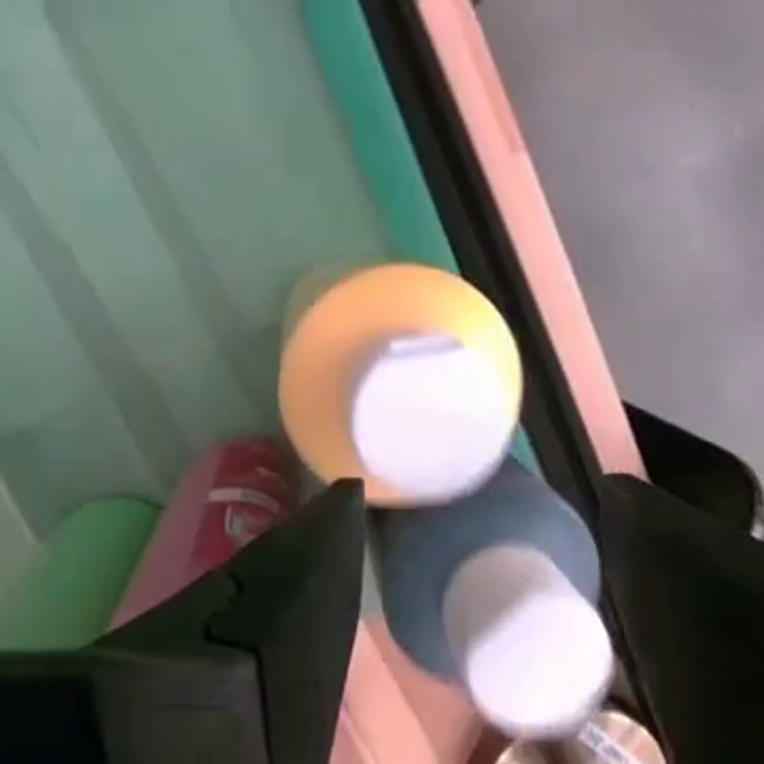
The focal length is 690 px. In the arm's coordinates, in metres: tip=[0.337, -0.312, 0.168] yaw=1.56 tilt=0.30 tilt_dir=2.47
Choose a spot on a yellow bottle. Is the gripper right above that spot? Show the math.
Yellow bottle: pixel (400, 383)
Going straight down, the gripper lands at: (462, 464)
Offset right in the picture ≈ -0.012 m
Offset up in the picture ≈ 0.016 m
Picture right, in the arm's axes = (cos(yaw), sin(yaw)) = (cos(1.56), sin(1.56)) = (0.011, 1.000)
Picture up, in the arm's axes = (-sin(yaw), cos(yaw)) = (-1.000, 0.011)
Move = offset right · picture right + offset up · picture up = -0.012 · (0.011, 1.000) + 0.016 · (-1.000, 0.011) = (-0.016, -0.012) m
Goal = tip + move = (0.337, -0.312) + (-0.016, -0.012) = (0.321, -0.324) m
Distance to move = √((-0.016)² + (-0.012)²) = 0.02000 m
Lined up (within 0.02 m)? 0.02000 ≥ 0.02, so no
